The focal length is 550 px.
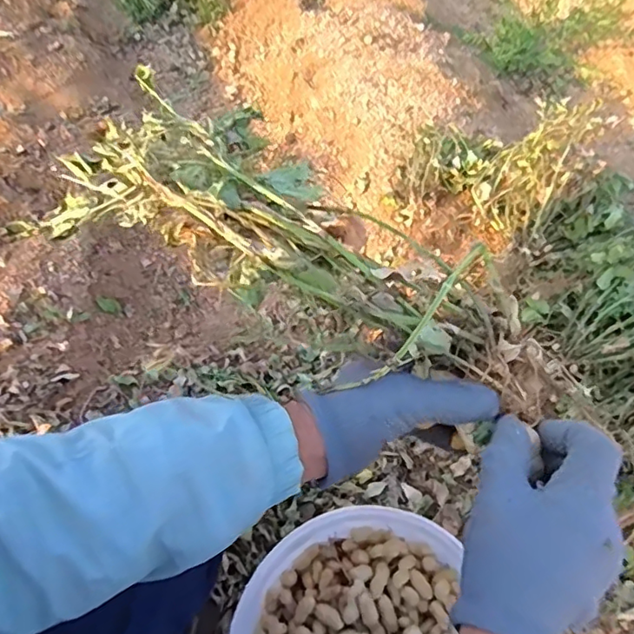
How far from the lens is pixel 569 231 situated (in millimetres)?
864

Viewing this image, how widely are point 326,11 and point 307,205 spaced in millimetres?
1194

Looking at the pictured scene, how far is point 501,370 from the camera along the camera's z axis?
0.331 m

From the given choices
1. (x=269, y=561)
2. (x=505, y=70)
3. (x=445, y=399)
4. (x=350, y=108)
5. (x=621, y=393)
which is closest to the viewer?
(x=445, y=399)

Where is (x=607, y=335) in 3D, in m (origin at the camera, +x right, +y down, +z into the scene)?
(0.386, 0.025, 0.716)

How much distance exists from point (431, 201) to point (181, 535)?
2.522 feet

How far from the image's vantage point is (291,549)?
1.835 feet

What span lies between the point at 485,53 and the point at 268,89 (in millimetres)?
551

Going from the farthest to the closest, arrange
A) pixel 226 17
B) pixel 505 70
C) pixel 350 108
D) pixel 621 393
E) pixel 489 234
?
pixel 226 17 > pixel 505 70 > pixel 350 108 > pixel 489 234 > pixel 621 393

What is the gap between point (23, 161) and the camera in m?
1.064

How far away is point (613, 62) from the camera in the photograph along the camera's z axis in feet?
4.464

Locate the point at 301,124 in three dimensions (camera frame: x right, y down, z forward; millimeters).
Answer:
(-32, -422, 1214)

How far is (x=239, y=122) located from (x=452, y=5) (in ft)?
4.841

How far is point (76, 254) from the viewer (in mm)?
938

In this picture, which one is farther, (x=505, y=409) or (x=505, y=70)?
(x=505, y=70)

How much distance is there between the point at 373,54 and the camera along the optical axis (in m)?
1.241

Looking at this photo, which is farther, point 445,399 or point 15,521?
point 445,399

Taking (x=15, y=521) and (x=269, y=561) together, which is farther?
(x=269, y=561)

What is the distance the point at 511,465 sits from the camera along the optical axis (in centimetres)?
29.7

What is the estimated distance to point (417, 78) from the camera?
1.170 meters

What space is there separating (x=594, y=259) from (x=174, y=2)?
138.5cm

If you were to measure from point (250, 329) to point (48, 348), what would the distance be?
12.32 inches

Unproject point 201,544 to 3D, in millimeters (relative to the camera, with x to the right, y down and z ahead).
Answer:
(-62, 122, 299)
